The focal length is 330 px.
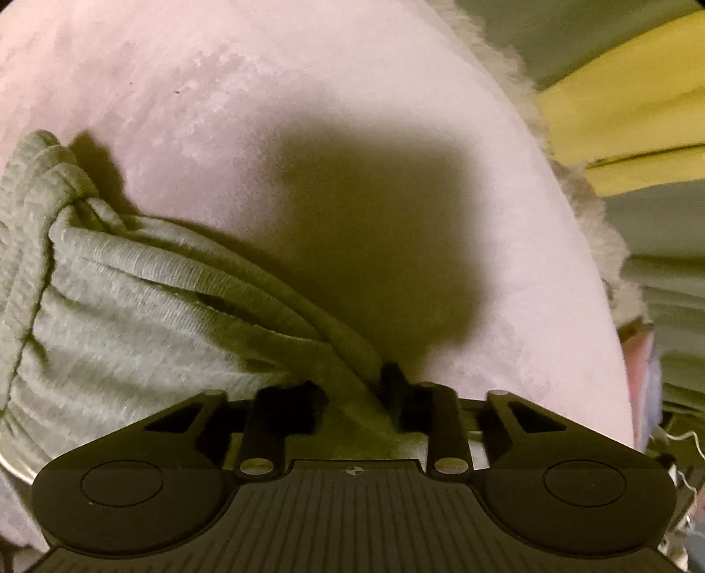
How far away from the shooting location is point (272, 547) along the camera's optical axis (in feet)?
0.133

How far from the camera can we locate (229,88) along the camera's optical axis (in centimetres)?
16.3

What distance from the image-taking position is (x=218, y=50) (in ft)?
0.519

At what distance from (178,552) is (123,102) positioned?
23.9cm

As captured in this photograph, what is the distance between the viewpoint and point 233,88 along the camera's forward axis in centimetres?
16.3

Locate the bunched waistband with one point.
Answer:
(211, 268)

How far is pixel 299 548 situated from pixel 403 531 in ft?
0.057

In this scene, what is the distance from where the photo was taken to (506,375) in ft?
0.607

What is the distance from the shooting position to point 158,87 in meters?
0.156

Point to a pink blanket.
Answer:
(264,110)

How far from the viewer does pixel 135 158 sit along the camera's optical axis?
16.1 cm

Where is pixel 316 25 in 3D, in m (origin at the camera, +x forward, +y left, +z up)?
(0.169, 0.024, 0.180)

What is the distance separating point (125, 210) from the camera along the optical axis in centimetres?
16.5

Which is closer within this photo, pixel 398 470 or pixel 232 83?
pixel 398 470

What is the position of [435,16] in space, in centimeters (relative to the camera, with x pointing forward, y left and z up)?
(19.2, -6.7, 22.3)

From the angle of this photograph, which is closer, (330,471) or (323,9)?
(330,471)

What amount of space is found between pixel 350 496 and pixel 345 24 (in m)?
0.253

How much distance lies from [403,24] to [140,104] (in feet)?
0.635
